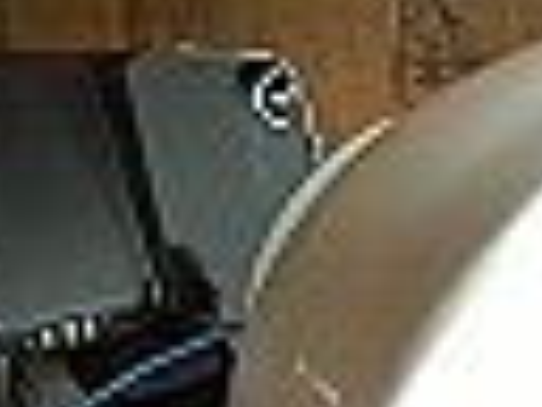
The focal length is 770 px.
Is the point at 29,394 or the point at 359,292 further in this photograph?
the point at 29,394

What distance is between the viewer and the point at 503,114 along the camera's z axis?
0.399 ft

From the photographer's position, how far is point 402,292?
112 millimetres

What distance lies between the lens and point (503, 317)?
10.7 cm

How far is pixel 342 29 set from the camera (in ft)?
4.326

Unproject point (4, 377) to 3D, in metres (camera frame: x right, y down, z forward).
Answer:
(-0.181, 0.119, 0.506)

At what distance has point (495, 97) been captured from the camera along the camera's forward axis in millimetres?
128

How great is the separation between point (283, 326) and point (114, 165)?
59.0 cm

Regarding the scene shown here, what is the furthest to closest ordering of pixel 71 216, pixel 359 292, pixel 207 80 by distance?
pixel 207 80 → pixel 71 216 → pixel 359 292

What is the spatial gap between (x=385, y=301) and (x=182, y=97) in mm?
631

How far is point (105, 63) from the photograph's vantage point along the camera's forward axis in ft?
2.296

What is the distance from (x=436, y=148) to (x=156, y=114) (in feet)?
1.953

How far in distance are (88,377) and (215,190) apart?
27.6cm

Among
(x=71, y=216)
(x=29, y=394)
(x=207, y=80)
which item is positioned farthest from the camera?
(x=207, y=80)

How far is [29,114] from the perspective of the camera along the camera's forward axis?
0.651 meters

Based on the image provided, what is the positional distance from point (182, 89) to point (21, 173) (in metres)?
0.182

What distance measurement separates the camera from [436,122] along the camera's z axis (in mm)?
132

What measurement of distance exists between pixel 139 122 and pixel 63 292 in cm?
16.8

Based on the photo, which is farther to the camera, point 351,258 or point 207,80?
point 207,80

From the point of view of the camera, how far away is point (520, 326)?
10.8 cm

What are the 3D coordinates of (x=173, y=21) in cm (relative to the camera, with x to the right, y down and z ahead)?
(-13.8, -25.8, 107.2)

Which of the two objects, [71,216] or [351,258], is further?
[71,216]

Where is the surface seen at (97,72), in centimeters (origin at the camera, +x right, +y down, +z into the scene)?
(-16.2, -12.4, 70.2)
